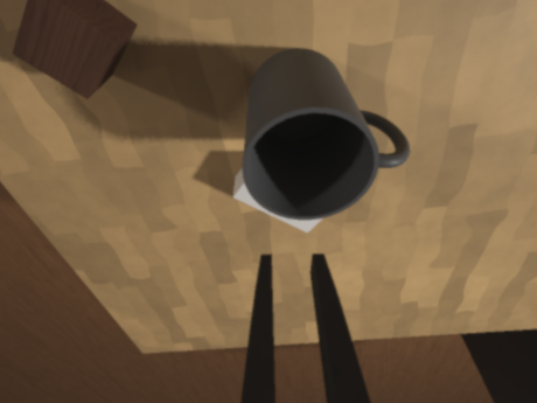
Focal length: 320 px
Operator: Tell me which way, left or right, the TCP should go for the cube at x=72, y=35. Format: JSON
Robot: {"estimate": "left"}
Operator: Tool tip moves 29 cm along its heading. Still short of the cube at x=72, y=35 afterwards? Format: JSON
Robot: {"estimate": false}
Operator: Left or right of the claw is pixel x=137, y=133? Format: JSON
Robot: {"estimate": "left"}
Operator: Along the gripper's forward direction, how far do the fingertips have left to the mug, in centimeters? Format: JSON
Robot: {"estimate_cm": 15.7}
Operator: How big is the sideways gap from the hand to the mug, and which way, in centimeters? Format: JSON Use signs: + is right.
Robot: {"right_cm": 3.0}
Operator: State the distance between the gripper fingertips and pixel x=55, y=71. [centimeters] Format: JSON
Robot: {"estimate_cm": 20.6}
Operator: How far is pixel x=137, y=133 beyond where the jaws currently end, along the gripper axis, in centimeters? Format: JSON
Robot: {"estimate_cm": 18.0}
